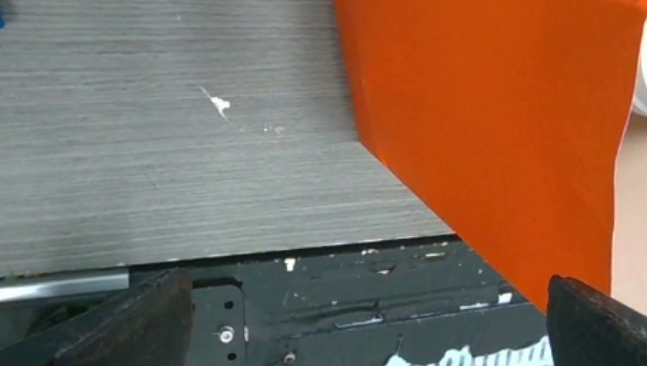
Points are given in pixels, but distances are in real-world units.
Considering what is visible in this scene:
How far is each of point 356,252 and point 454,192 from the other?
18.5 centimetres

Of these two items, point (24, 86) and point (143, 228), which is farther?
point (143, 228)

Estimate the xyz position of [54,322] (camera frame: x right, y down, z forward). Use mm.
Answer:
(-159, 84, 379)

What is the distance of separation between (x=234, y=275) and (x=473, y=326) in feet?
0.638

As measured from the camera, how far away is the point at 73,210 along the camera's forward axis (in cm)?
38.0

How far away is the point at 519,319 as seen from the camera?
48.7cm

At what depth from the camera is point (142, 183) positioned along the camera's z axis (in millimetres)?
384

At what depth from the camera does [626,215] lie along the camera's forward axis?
0.261 metres

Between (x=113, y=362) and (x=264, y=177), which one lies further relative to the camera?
(x=264, y=177)

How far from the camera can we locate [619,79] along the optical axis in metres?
0.138

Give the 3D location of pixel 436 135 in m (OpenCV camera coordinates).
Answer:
(0.049, -0.020, 0.262)

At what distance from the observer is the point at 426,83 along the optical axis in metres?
0.257

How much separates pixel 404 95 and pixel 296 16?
11.7 cm

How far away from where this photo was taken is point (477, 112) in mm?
217

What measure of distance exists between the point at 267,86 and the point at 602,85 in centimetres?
26.1

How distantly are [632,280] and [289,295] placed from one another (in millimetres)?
257

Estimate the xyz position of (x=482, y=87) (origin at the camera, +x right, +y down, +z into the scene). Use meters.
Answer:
(0.054, -0.032, 0.209)

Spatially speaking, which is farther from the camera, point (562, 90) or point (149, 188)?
point (149, 188)

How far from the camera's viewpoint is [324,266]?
1.414ft

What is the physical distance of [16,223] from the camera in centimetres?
37.4

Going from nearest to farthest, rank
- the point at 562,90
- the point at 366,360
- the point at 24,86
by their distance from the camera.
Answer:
the point at 562,90
the point at 24,86
the point at 366,360

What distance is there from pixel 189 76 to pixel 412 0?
0.540 ft

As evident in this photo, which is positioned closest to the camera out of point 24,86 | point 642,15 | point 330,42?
point 642,15
